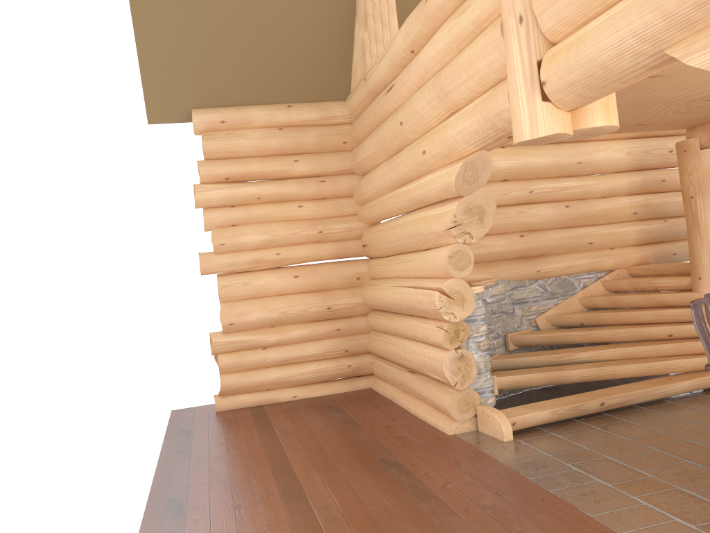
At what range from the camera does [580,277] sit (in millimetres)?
8330

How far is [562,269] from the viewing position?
8119 mm

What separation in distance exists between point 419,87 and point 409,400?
3.76 meters

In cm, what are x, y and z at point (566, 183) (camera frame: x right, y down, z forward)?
(279, -110, 814)

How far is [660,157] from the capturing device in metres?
8.45

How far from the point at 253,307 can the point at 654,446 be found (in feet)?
18.1

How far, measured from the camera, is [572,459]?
17.3 feet

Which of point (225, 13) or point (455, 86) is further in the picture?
point (225, 13)

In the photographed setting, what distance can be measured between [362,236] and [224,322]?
241 centimetres

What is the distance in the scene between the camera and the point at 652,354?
7.20 meters

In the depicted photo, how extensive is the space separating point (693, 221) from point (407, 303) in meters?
3.49

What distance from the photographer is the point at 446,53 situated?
5.82 m

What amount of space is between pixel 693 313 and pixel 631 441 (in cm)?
168

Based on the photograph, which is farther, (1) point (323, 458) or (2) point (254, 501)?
(1) point (323, 458)

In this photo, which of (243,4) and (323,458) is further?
(243,4)

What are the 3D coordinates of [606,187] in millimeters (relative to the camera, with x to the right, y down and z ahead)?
(3381, -1068, 8272)

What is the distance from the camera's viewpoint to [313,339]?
921 centimetres

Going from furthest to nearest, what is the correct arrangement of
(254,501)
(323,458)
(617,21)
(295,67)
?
(295,67)
(323,458)
(254,501)
(617,21)

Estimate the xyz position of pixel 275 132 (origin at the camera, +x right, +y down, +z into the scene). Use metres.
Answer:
(-1.17, -1.97, 9.06)

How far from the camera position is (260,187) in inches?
352

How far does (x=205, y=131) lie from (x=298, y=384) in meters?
3.95

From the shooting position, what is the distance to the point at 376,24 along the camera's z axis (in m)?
8.08

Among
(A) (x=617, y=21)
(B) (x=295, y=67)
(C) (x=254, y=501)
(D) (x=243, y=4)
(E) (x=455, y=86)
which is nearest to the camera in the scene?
(A) (x=617, y=21)
